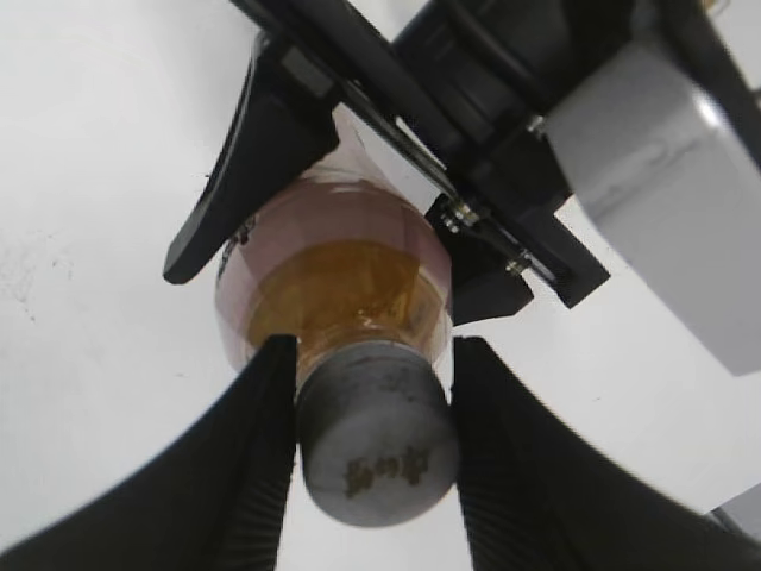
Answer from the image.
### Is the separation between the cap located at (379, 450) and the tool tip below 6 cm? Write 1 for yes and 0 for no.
1

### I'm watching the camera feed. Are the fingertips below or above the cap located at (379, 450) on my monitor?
above

